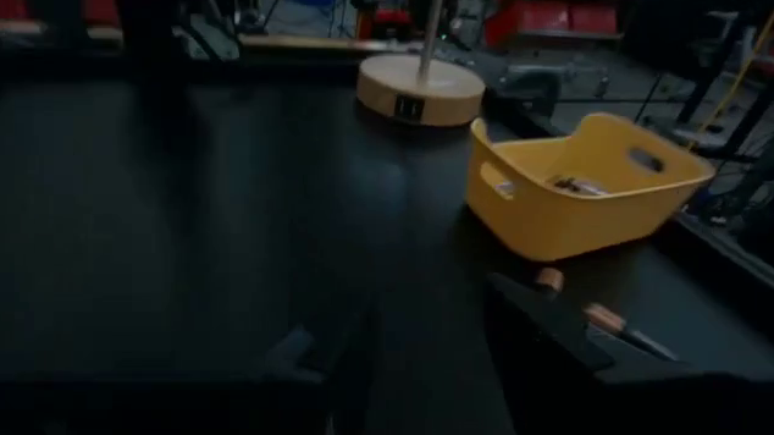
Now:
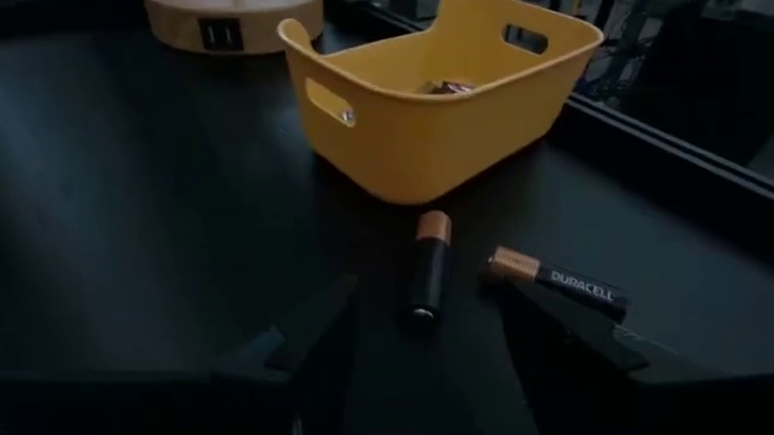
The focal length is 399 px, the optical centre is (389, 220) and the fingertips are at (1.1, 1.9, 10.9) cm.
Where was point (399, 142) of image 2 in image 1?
[541, 217]
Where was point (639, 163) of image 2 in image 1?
[720, 274]
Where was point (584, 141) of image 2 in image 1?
[679, 247]
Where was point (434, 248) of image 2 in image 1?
[547, 291]
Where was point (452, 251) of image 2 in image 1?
[559, 297]
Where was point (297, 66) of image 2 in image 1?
[477, 151]
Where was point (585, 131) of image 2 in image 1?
[680, 240]
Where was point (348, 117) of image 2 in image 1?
[506, 193]
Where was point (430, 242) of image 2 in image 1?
[545, 286]
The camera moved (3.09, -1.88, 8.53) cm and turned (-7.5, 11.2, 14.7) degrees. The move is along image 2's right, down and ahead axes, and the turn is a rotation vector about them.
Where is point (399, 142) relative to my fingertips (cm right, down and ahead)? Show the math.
Match in image 1: (541, 217)
Lens distortion: small
With the camera's turn undone = (541, 217) rotated by (7.5, -11.2, -14.7) degrees = (447, 139)
Shift in x = 447 - 399 = 48 px
Pixels from centre = 447 - 389 = 58 px
Depth = (focal length * move right - pixels from centre * move ahead) / shift = (399 * 3.09 - 58 * 8.53) / 48 = (1232.91 - 494.74) / 48 = 738.17 / 48 = 15.4 cm
Right of the camera = (x - centre x) * depth / focal length = (399 - 389) * 15.4 / 399 = 0.4 cm
Down from the camera = (y - centre y) * depth / focal length = (142 - 220) * 15.4 / 399 = -3.0 cm
Offset = (right, down, depth) - fingertips = (0.4, -3.0, 15.4) - (1.1, 1.9, 10.9) = (-0.7, -4.9, 4.5) cm
Between the fingers? no
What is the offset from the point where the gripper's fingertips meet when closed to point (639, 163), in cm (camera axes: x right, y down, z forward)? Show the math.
Match in image 1: (720, 274)
Lens distortion: small, but the shift is too small to rely on once the turn is undone
Depth by eye ≈ 21.6 cm
Right of the camera ≈ 13.7 cm
Down from the camera ≈ -3.2 cm
Offset = (right, down, depth) - fingertips = (13.7, -3.2, 21.6) - (1.1, 1.9, 10.9) = (12.6, -5.1, 10.7) cm
Between the fingers? no
